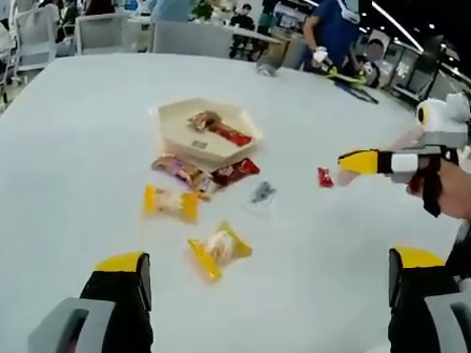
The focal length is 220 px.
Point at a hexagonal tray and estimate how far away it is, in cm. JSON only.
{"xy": [237, 118], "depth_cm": 50.6}
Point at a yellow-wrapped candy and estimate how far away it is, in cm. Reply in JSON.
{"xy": [213, 252], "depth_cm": 22.1}
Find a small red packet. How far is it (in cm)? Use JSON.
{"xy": [230, 173], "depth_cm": 34.9}
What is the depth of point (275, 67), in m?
0.992
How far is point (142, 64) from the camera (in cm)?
70.4
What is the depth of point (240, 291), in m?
0.206
